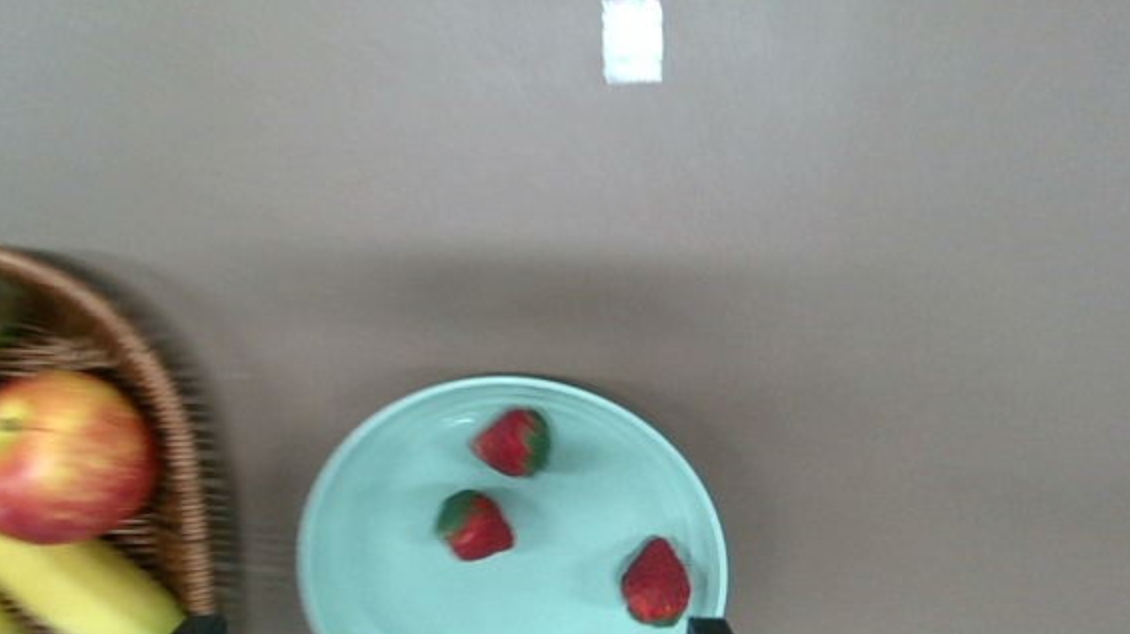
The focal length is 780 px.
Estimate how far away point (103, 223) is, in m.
0.36
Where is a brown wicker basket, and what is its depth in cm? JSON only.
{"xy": [77, 327], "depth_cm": 35.5}
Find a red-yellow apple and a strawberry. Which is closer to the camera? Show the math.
Red-yellow apple: pixel (55, 457), depth ≈ 30.9 cm
Strawberry: pixel (655, 581), depth ≈ 35.2 cm
Comparison: 30.9 < 35.2
Closer: red-yellow apple
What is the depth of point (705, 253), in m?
0.34
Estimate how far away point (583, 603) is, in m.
0.38
